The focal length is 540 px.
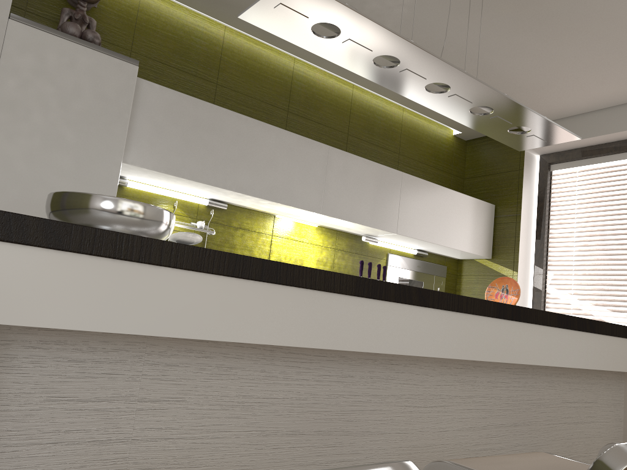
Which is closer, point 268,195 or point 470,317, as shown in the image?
point 470,317

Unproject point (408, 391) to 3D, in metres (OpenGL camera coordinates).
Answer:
(0.32, -0.53, -1.82)

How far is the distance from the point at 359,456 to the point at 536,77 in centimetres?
273

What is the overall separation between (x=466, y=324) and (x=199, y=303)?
2.99ft

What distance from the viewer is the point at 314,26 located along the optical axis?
3.13 m

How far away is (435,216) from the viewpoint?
12.7 feet

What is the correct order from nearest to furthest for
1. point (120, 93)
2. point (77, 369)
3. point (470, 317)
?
point (77, 369) → point (470, 317) → point (120, 93)

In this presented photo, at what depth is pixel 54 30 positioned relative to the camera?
2.29 metres

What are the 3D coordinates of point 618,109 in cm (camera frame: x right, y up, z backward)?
(207, 85, -369)

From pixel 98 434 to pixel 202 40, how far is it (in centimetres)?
256

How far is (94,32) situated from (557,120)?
3208mm

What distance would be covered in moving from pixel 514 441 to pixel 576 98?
97.8 inches

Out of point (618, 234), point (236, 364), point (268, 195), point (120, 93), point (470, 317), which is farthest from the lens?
point (618, 234)

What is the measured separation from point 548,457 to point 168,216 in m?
1.11

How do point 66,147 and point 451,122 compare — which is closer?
point 66,147

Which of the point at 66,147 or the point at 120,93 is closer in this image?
the point at 66,147

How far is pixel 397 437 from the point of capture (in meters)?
1.78

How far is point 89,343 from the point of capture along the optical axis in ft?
4.00

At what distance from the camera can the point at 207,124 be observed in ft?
9.31

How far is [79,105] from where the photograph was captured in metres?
2.33

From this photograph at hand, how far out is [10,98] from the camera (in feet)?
7.13

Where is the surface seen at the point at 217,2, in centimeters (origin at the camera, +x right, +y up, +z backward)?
(-53, 129, -300)

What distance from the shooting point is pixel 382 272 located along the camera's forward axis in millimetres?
3997
